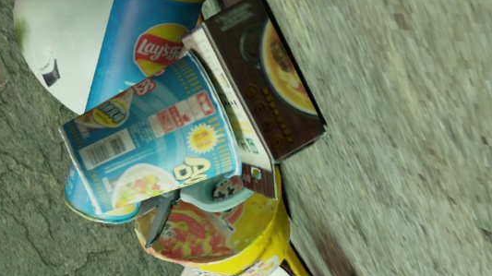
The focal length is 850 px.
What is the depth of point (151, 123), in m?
0.56
